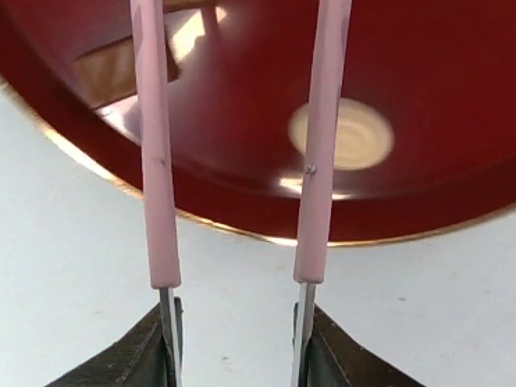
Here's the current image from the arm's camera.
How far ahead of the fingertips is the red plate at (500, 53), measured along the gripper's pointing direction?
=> 4.1 inches
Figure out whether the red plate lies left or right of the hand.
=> right
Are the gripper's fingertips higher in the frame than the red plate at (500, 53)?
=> no
